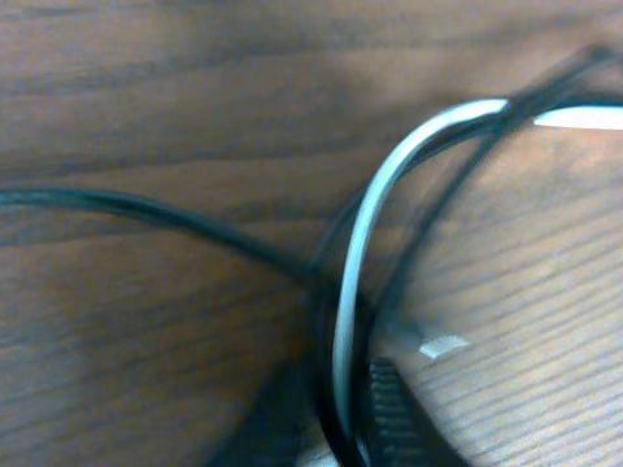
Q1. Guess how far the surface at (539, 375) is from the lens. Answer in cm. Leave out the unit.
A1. 11.1

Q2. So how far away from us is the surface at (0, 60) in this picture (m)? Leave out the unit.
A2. 0.095

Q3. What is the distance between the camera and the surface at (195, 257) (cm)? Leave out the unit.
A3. 9.9

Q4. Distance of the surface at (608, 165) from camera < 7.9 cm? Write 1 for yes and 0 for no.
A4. 0

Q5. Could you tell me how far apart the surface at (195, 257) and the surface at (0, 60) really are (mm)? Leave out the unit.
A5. 59

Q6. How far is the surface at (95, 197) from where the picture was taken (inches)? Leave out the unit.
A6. 3.8

